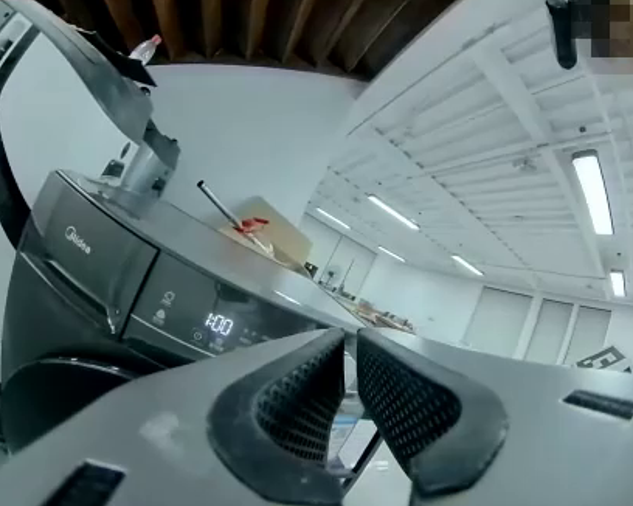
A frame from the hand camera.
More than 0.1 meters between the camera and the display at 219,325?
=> yep
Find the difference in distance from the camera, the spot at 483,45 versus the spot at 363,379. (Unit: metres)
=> 0.69
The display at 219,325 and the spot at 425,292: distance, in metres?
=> 5.97
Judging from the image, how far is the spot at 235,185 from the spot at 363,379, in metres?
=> 1.72
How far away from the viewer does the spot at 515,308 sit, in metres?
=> 4.30
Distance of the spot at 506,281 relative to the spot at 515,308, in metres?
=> 0.68
